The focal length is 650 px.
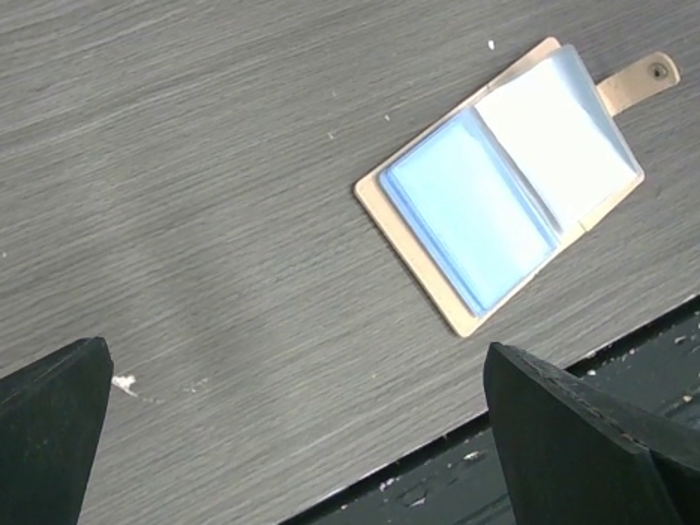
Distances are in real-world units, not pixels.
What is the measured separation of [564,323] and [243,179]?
203 mm

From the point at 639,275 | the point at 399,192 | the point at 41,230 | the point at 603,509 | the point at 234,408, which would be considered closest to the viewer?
the point at 603,509

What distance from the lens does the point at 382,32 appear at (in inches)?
14.29

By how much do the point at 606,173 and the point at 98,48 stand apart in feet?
0.932

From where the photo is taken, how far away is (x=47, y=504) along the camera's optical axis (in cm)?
10.9

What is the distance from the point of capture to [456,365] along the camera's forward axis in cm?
36.4

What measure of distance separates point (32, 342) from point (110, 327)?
0.036 m

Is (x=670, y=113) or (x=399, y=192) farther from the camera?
(x=670, y=113)

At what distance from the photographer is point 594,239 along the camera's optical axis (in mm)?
396

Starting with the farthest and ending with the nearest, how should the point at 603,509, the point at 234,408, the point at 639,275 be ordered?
the point at 639,275 → the point at 234,408 → the point at 603,509

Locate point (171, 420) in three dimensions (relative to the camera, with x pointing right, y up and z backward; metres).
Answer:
(-0.089, -0.079, -0.315)

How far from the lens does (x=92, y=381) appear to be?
0.436 ft

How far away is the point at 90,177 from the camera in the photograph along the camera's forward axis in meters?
0.310

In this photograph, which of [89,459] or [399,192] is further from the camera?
[399,192]

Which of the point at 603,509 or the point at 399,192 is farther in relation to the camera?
the point at 399,192

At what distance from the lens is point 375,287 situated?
1.154 ft

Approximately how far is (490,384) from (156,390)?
0.212 metres

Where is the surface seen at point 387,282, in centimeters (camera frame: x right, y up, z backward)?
(2.0, -1.1, -35.4)

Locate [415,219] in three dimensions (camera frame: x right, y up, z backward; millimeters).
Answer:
(35, 23, -352)

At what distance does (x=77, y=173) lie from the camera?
0.309m

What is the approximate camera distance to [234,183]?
0.332 meters

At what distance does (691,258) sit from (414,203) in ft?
0.632

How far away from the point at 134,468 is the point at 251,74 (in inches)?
8.22
